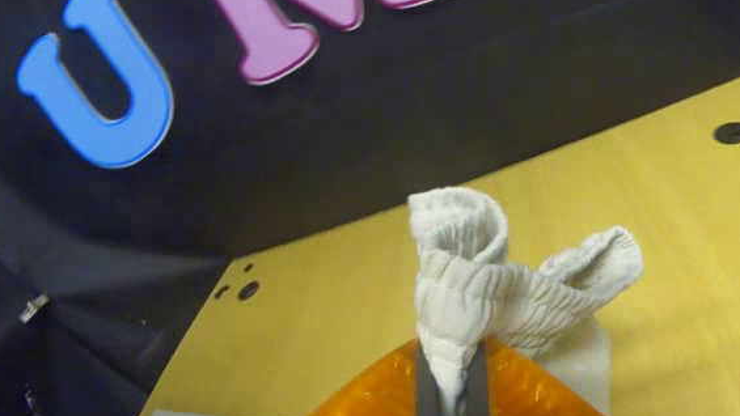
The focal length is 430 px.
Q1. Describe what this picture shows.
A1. An orange gripper is at a crumpled white elastic fabric item above a light wooden surface, with colourful letters on a black backdrop behind.

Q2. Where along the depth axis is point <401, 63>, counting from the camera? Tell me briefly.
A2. Maybe 0.469 m.

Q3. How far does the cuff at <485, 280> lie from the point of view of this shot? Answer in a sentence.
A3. It's about 0.123 m away.

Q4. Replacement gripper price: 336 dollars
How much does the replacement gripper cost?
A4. 336 dollars

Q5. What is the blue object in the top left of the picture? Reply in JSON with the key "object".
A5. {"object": "letter U"}

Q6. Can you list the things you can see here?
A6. A bunched white cloth item with elastic edges, orange gripper fingers, a pale wooden surface with dark holes, and blue and pink letters on a black background.

